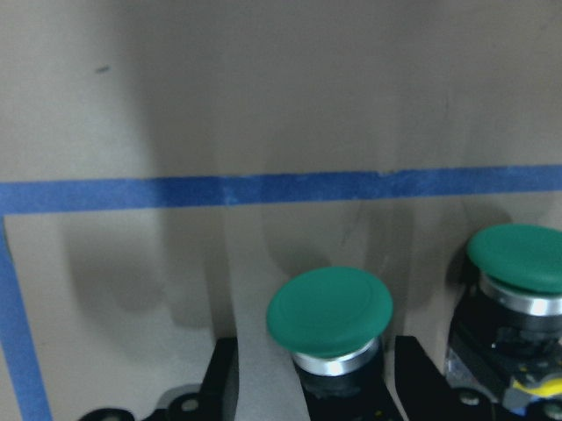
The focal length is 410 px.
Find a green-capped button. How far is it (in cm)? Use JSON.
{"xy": [328, 310], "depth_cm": 12.1}
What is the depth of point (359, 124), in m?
0.128
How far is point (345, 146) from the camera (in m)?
0.130
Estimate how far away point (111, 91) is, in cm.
11.3
